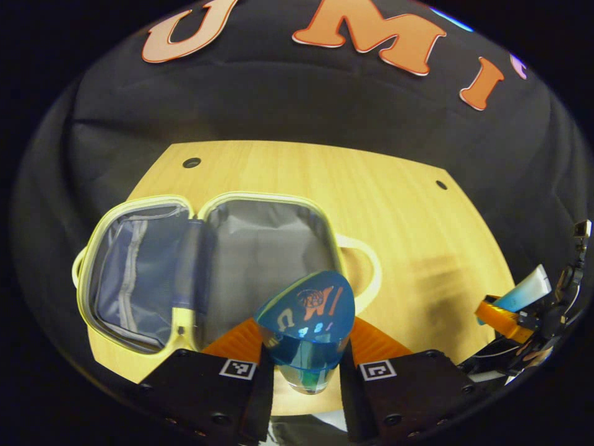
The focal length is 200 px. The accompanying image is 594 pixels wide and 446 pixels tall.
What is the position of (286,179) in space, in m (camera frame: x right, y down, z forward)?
(-0.027, -0.121, 0.479)

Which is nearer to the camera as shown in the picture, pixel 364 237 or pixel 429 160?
pixel 364 237

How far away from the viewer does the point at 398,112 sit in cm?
44.2

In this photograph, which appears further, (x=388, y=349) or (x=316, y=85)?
(x=316, y=85)

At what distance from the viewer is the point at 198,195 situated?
41.8 centimetres

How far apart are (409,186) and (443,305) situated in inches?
15.66

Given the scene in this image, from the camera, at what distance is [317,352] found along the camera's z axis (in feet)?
0.247

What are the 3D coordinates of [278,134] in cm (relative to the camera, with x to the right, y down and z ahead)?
(-5.8, -30.5, 54.3)

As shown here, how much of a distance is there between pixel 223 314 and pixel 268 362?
203 millimetres

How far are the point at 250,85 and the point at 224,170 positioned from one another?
0.886 ft

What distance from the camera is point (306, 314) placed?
0.278 ft

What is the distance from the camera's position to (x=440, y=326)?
0.261 metres

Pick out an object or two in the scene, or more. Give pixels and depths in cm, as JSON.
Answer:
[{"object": "blue bottle", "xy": [305, 325], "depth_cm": 8.0}, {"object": "table", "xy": [406, 210], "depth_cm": 46.1}]

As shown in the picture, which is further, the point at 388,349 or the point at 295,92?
the point at 295,92

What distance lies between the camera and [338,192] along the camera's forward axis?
0.471 meters

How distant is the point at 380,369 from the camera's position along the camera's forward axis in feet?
0.187

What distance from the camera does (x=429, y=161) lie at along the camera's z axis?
24.87 inches

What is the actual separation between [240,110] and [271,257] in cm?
45.2
